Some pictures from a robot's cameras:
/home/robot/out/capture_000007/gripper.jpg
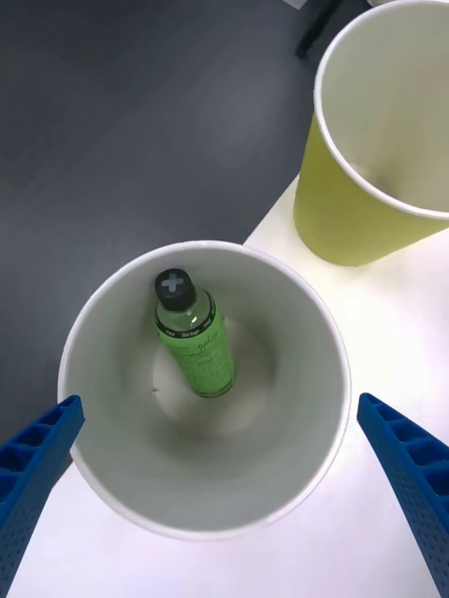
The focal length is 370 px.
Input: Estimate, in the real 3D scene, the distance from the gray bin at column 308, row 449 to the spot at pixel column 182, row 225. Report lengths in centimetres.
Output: 115.5 cm
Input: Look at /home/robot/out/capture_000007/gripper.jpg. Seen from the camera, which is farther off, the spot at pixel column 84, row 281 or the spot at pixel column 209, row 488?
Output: the spot at pixel column 84, row 281
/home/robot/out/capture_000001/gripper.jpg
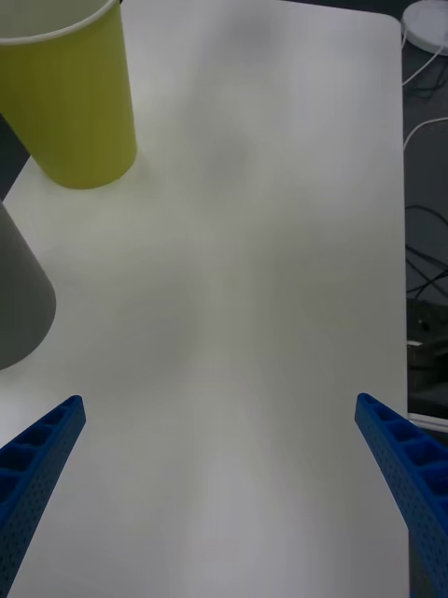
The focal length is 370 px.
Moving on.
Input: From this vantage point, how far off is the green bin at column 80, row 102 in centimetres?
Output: 43.4 cm
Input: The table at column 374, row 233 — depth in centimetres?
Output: 54.2 cm
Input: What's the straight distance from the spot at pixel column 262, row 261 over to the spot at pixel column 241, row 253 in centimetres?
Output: 3.2 cm
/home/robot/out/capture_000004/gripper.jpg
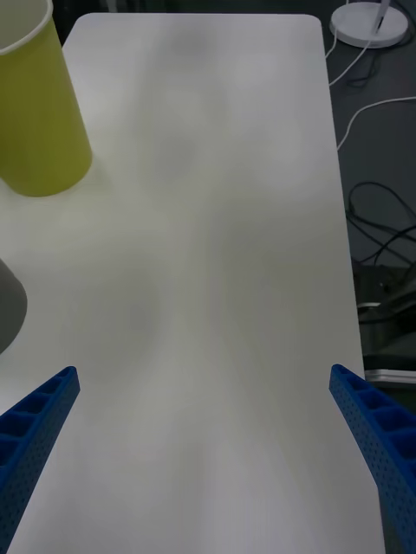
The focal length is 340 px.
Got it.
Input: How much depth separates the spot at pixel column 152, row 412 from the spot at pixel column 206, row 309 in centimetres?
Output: 6.1 cm
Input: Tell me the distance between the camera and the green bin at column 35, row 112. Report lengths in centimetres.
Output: 44.7 cm
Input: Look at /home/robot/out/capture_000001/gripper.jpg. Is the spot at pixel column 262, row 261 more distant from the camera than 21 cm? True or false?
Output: true
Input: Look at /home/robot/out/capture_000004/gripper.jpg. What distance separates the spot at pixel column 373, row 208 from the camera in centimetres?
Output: 145.3 cm
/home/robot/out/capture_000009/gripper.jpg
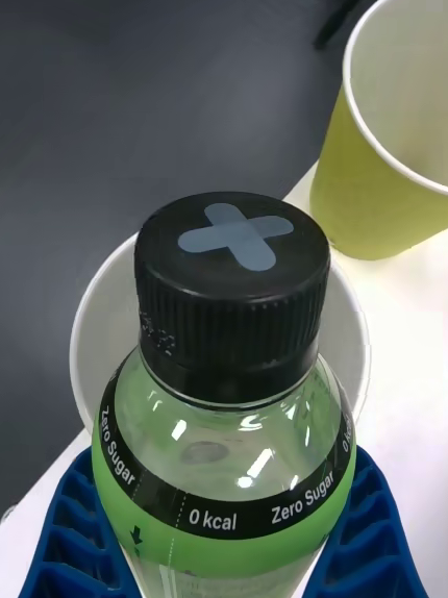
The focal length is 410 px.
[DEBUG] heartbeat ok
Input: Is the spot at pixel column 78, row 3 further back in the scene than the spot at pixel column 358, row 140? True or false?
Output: true
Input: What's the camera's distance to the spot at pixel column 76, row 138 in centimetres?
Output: 142.9 cm
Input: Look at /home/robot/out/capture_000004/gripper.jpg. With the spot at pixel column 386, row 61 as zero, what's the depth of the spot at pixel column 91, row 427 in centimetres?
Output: -155.1 cm
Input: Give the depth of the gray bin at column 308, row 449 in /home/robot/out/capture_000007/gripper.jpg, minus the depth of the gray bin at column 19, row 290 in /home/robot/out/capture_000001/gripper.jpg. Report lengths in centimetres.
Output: -9.5 cm
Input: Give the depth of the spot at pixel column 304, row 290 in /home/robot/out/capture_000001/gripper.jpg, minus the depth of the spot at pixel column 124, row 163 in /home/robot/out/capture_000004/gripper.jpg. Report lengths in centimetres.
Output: -10.5 cm
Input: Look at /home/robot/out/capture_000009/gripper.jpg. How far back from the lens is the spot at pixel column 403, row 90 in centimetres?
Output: 45.8 cm
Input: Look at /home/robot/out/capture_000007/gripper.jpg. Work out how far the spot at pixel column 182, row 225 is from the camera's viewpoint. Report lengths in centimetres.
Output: 134.8 cm
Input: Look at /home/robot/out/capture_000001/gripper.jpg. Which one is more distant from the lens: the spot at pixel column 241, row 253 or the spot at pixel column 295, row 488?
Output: the spot at pixel column 241, row 253
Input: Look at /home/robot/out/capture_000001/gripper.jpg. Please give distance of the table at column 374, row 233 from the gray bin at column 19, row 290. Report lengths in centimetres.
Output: 47.3 cm
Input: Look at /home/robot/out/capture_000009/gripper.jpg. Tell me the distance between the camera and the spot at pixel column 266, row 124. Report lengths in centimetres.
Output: 147.1 cm
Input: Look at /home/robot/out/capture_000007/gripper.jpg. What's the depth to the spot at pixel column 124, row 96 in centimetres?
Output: 143.0 cm
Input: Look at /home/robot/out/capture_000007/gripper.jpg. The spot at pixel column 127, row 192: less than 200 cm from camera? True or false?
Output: true
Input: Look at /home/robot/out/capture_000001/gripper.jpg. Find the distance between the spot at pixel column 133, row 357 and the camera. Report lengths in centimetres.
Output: 45.2 cm
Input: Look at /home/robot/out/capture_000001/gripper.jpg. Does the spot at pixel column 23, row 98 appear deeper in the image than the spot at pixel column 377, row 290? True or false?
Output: false
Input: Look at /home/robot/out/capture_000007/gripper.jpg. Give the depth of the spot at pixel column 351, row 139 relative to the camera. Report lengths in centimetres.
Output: 47.3 cm
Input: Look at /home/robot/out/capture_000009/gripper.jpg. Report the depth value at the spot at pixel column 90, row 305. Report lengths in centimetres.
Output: 28.9 cm
